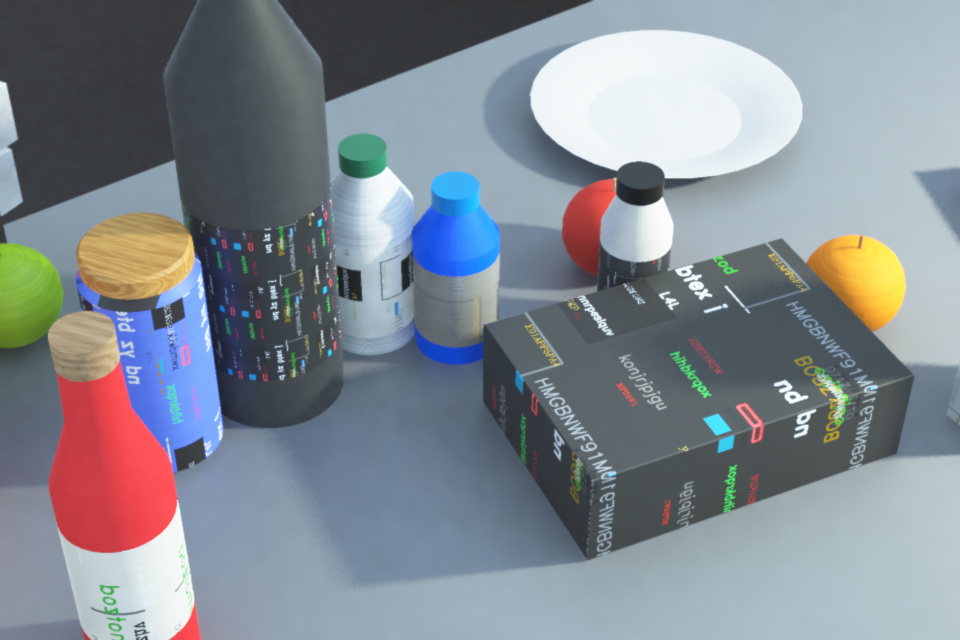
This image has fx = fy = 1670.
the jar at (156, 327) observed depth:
93 cm
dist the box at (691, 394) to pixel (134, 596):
34 cm
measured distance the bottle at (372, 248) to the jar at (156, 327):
16 cm
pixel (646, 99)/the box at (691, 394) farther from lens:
pixel (646, 99)
